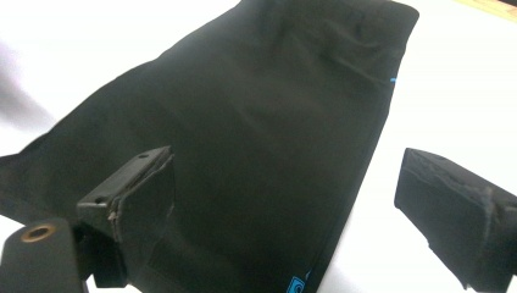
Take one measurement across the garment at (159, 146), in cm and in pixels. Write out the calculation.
True size: about 24.5 cm
Endpoints: (27, 146), (374, 146)
Size in pixels = 374 - 27 = 347 px
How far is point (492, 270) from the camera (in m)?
0.061
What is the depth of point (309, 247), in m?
0.156
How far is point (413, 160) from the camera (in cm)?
8.5
